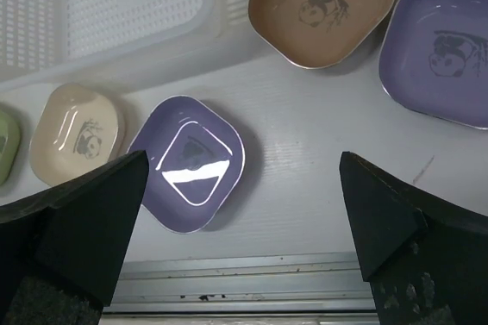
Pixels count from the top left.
Operator check: the purple plate at (451, 59) left or right of TCP? Tell me briefly.
To center on the purple plate at (451, 59), the arm must translate right.
Tool tip moves 0.11 m along its heading. Still short of the purple plate at (451, 59) afterwards?
Yep
